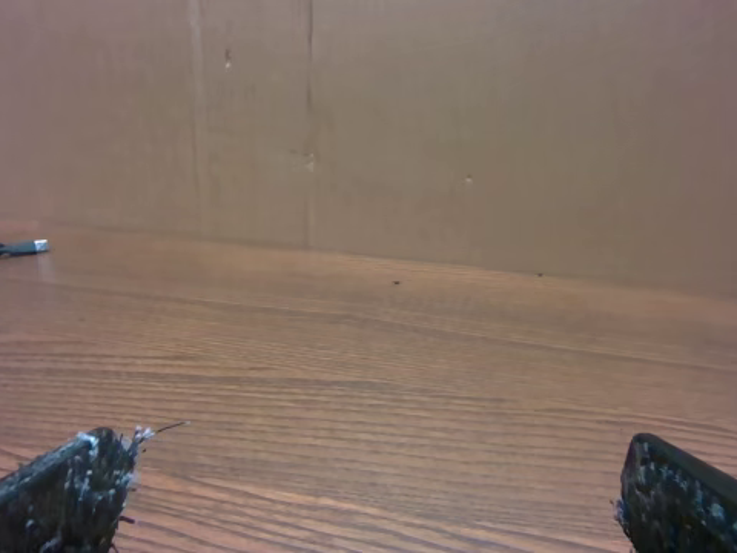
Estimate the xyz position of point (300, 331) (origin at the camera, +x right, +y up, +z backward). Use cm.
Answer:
(-6.5, -5.2, -47.9)

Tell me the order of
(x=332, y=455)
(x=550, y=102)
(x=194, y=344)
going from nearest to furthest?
1. (x=332, y=455)
2. (x=194, y=344)
3. (x=550, y=102)

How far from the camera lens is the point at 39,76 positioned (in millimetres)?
623

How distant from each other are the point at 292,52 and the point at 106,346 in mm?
367

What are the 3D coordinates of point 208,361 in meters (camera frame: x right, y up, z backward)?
(-0.136, -0.072, -0.427)

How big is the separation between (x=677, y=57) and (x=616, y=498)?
1.456 ft

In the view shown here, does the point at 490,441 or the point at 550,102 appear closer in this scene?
the point at 490,441

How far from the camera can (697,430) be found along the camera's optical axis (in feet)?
1.22

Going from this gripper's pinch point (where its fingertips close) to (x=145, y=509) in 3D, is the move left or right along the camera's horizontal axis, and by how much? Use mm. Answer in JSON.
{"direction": "left", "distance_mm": 134}

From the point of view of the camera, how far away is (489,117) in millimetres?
556

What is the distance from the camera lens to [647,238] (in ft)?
1.90

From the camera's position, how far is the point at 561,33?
0.51 metres

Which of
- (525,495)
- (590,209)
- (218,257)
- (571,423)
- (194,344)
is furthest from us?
(218,257)

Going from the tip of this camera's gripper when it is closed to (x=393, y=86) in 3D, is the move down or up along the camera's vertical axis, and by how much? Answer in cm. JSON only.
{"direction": "up", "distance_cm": 24.9}

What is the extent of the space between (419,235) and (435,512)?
14.90 inches

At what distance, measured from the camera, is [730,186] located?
0.54 m

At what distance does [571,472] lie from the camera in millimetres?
332

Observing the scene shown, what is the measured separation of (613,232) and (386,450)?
1.332ft

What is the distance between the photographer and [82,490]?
79 mm

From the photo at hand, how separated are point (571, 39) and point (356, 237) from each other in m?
0.33

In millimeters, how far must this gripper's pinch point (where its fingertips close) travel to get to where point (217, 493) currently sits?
253

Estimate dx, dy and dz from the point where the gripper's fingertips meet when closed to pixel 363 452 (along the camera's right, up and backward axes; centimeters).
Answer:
(-0.6, -8.6, -24.7)

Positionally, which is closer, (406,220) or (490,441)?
(490,441)

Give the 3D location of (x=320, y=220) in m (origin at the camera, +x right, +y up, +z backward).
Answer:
(-0.061, 0.072, -0.638)

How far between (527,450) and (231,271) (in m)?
0.39

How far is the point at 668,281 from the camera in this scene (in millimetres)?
595

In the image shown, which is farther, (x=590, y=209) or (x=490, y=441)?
(x=590, y=209)
